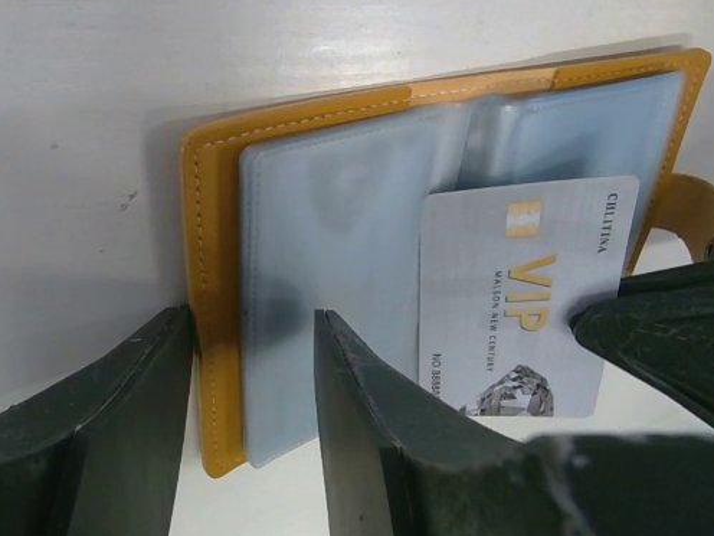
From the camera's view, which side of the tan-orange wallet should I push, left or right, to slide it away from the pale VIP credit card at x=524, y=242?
left
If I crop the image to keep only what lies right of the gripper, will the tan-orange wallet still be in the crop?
yes
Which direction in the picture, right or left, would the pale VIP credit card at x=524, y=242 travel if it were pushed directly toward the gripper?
left
